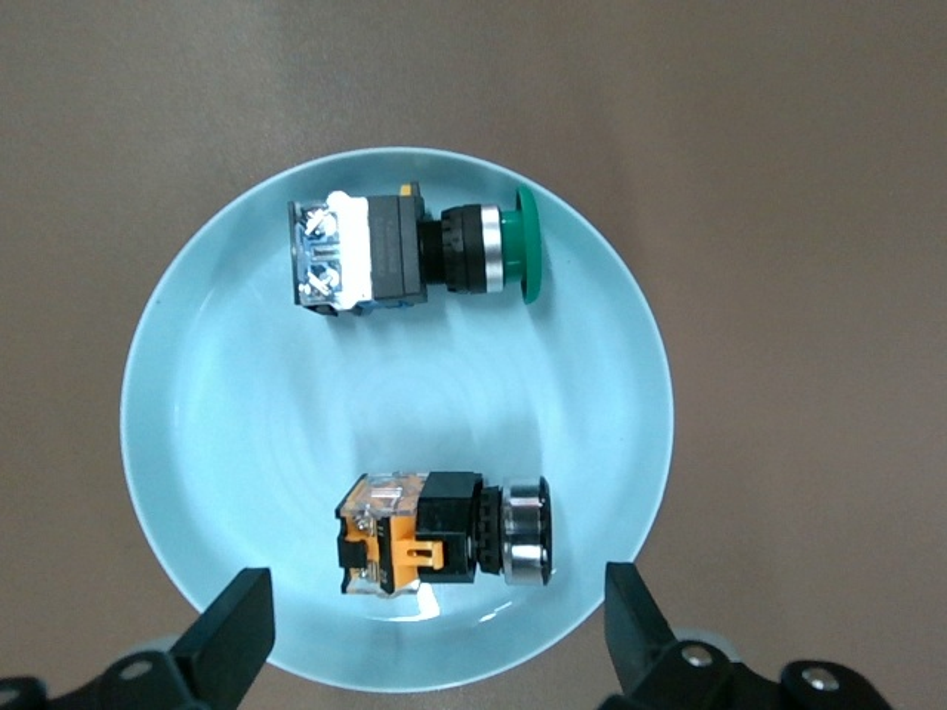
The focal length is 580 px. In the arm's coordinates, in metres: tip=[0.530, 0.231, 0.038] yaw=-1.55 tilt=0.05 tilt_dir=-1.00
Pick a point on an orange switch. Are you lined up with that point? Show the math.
Orange switch: pixel (443, 534)
Going straight down, the gripper lands at: (442, 562)
Gap right in the image: about 0.000 m
Gap up in the image: about 0.009 m
Image right, in the arm's axes = (cos(yaw), sin(yaw)) = (cos(-1.55), sin(-1.55)) = (0.021, -1.000)
Image up, in the arm's axes = (-sin(yaw), cos(yaw)) = (1.000, 0.021)
Move = gap right * image right + gap up * image up = 0.000 * (0.021, -1.000) + 0.009 * (1.000, 0.021) = (0.009, 0.000) m
New position = tip + move = (0.530, 0.231) + (0.009, 0.000) = (0.539, 0.231) m
Distance to move = sqrt(0.009^2 + 0.000^2) = 0.009 m
Lined up (within 0.02 m)? 0.009 < 0.02, so yes
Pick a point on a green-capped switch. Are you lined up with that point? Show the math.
Green-capped switch: pixel (413, 249)
Going straight down, the gripper lands at: (442, 562)
Gap right in the image: about -0.007 m
Gap up in the image: about 0.096 m
Image right, in the arm's axes = (cos(yaw), sin(yaw)) = (cos(-1.55), sin(-1.55)) = (0.021, -1.000)
Image up, in the arm's axes = (-sin(yaw), cos(yaw)) = (1.000, 0.021)
Move = gap right * image right + gap up * image up = -0.007 * (0.021, -1.000) + 0.096 * (1.000, 0.021) = (0.096, 0.009) m
New position = tip + move = (0.530, 0.231) + (0.096, 0.009) = (0.626, 0.240) m
Distance to move = sqrt(0.096^2 + 0.009^2) = 0.096 m
Lined up (within 0.02 m)? 0.096 >= 0.02, so no
